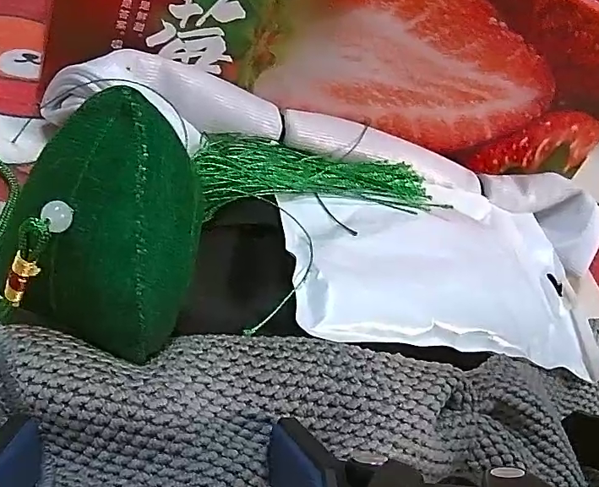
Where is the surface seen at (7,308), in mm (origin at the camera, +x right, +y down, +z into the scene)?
(-81, 18, 162)

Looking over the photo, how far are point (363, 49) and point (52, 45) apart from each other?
0.430 feet

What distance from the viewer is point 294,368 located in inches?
6.64

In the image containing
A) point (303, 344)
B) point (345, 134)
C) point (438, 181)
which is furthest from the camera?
point (438, 181)

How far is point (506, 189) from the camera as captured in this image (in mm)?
327

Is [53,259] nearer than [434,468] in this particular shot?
Yes

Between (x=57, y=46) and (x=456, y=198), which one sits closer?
(x=57, y=46)

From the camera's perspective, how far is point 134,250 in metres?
0.153

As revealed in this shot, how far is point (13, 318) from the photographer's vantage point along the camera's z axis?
162 millimetres

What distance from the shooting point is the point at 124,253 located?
0.152 m

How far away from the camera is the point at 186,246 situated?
167 millimetres

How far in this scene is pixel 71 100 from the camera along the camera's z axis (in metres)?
0.224

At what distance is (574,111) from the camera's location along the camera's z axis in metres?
0.322

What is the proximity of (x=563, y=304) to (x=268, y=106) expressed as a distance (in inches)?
6.34

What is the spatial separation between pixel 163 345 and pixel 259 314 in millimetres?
49

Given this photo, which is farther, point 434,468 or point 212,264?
point 212,264

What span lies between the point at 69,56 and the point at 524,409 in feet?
0.713

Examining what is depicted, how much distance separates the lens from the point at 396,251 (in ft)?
0.804

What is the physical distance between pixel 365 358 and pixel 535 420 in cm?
7.2

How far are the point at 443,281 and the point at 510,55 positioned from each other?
123mm

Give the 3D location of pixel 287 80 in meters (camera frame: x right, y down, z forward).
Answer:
(-0.003, -0.071, 0.271)

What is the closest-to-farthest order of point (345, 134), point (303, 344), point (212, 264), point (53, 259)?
point (53, 259) → point (303, 344) → point (212, 264) → point (345, 134)

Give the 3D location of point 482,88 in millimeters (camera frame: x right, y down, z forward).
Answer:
(93, -76, 298)
